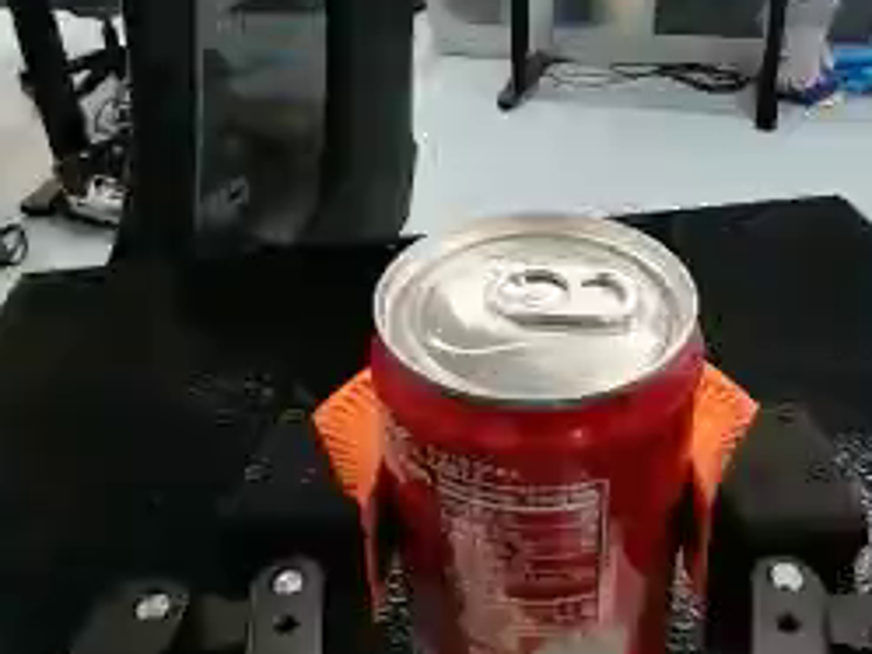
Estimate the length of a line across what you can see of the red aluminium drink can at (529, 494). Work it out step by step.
Physical size ≈ 5.2 cm
Edge pixels: (393, 494), (681, 494)
Size in the image = 681 − 393 = 288 px
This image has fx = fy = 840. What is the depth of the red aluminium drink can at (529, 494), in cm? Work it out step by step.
Depth = focal length × physical size ÷ size in the image = 840 × 5.2 ÷ 288 = 15.2 cm
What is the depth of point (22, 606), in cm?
26.3
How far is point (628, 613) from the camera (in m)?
0.17
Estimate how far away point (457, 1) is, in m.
3.46
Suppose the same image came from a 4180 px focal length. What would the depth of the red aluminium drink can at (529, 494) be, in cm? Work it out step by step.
Depth = focal length × physical size ÷ size in the image = 4180 × 5.2 ÷ 288 = 75.5 cm
